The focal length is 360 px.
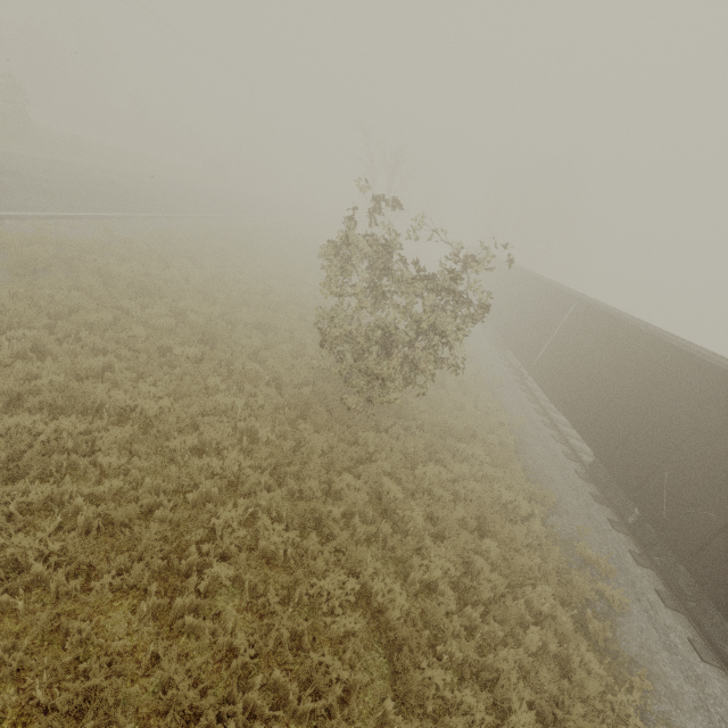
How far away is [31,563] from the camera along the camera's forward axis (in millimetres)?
4441

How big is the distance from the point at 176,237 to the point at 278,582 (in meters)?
16.9

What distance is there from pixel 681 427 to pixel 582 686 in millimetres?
6102

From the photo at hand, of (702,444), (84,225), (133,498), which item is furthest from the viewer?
(84,225)

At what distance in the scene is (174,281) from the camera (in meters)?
12.9

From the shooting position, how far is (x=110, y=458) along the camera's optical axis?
584 centimetres

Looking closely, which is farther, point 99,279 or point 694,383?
point 99,279

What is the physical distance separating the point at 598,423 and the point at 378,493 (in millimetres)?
7611

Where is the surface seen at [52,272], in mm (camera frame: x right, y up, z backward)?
(-8901, 2620, -10414)

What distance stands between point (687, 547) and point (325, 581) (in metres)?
7.51

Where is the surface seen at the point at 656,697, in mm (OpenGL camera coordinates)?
(4891, -5575, -6078)

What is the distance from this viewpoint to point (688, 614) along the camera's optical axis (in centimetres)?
782

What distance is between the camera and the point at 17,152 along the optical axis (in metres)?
18.3

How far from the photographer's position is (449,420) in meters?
11.7

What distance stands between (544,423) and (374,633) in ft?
38.2

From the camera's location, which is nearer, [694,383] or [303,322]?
[694,383]

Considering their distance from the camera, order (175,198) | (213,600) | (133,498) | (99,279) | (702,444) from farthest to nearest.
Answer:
(175,198)
(99,279)
(702,444)
(133,498)
(213,600)

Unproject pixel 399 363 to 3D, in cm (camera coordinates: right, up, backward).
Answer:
(88, 1, -889)

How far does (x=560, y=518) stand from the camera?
9688 millimetres

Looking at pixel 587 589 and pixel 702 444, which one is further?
pixel 702 444

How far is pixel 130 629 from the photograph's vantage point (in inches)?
175

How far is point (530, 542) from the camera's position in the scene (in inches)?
350
